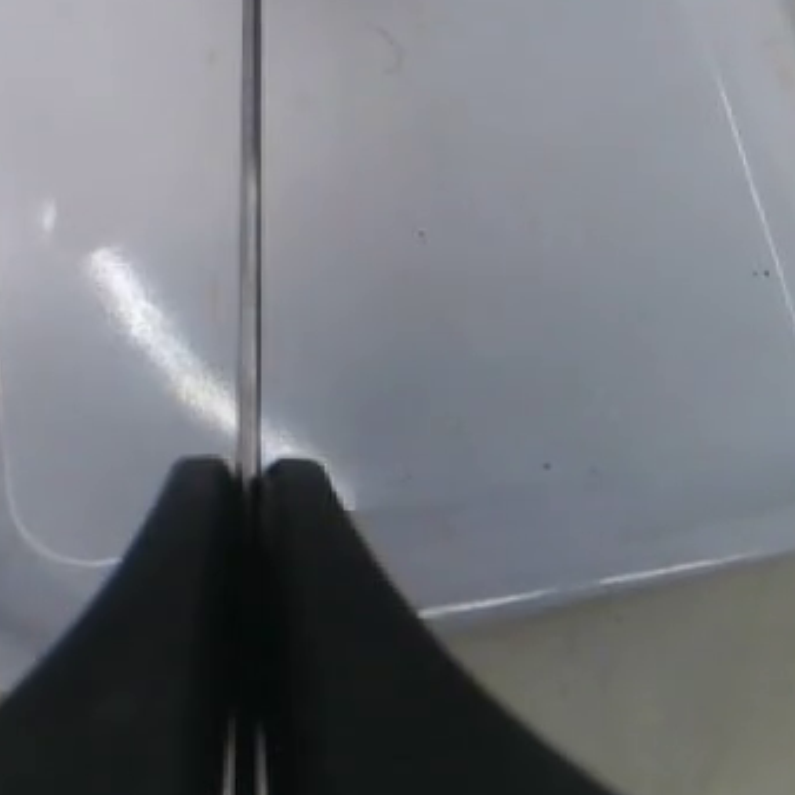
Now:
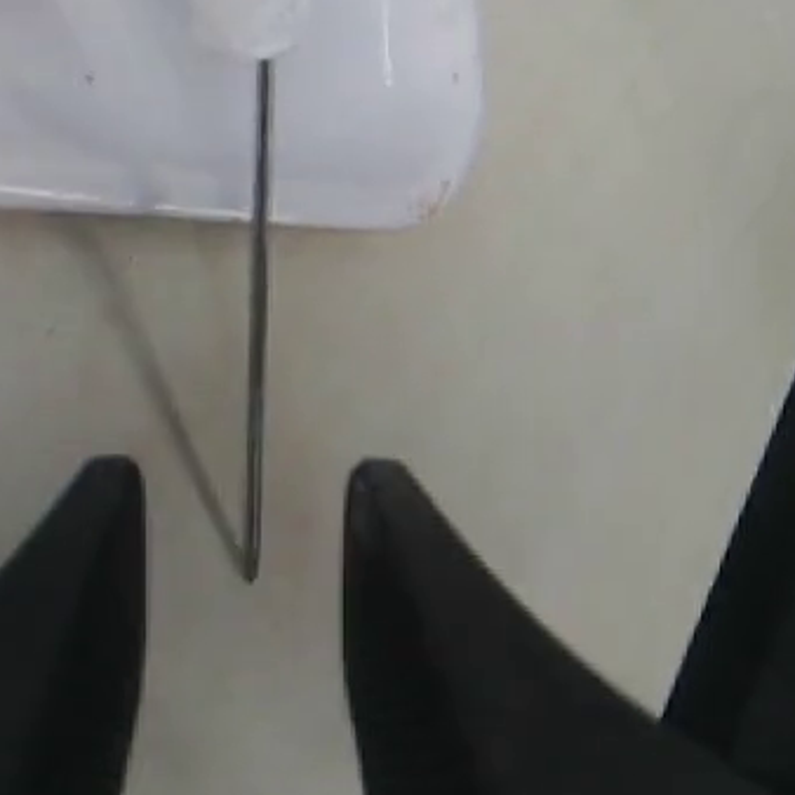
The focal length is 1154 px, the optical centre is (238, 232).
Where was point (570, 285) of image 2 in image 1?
out of view
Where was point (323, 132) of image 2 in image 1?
[768, 452]
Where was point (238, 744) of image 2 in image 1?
out of view
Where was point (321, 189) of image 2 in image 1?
[781, 515]
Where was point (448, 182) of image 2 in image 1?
out of view
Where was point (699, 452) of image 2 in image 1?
out of view
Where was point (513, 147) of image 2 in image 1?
out of view
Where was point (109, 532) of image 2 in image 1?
on the gripper
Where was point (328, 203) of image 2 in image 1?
[792, 529]
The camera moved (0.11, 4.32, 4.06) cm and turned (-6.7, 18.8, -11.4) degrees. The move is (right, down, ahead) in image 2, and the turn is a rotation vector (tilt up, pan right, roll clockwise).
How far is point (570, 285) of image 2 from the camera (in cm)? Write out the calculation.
In image 1: out of view, so can't triangulate
Depth by eye ~ 25.1 cm
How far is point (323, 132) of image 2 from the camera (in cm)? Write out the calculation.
In image 1: (768, 452)
Lens distortion: small
With the camera's turn undone = (768, 452) rotated by (6.7, -18.8, 11.4) degrees = (319, 357)
Parallax in y = 357 - 132 = 225 px
Pixels from centre = 357 - 232 = 125 px
Depth = (focal length * move down - pixels from centre * move ahead) / parallax = (1154 * 4.32 - 125 * 4.06) / 225 = (4985.28 - 507.5) / 225 = 4477.78 / 225 = 19.9 cm
